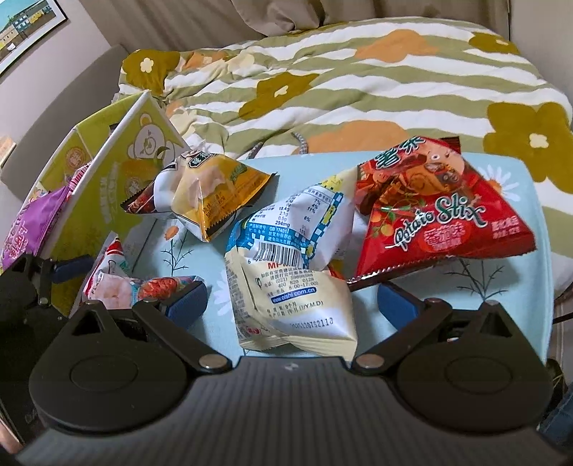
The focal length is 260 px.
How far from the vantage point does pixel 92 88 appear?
1.044 metres

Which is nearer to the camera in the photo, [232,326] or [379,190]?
[379,190]

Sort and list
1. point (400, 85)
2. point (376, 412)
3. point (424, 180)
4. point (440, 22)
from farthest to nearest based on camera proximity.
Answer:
point (440, 22), point (400, 85), point (424, 180), point (376, 412)

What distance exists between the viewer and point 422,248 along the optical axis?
5.07 inches

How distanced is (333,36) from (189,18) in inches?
34.80

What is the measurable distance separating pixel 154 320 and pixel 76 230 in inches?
8.39

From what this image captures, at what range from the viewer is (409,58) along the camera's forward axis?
60.9cm

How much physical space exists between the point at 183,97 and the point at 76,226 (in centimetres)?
97.6

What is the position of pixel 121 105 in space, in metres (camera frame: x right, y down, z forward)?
(-0.246, -0.167, 0.307)

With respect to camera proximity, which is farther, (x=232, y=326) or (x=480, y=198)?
(x=232, y=326)

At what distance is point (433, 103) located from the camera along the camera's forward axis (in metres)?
0.506

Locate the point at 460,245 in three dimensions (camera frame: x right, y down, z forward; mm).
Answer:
(90, 13, 120)

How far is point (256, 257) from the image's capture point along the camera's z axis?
12.3 cm

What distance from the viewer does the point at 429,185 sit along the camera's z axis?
5.64 inches

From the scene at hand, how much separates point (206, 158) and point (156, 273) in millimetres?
144

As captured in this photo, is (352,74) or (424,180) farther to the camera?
(352,74)

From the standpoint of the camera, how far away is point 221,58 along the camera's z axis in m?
1.020

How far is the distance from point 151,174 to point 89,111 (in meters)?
1.286

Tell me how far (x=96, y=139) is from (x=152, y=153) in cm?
20.5

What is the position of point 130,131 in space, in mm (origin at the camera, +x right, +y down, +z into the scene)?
(-180, -99, 250)

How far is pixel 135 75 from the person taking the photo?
97.0cm

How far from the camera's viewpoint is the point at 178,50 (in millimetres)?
1268

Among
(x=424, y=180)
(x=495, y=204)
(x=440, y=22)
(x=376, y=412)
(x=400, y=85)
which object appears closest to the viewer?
(x=376, y=412)
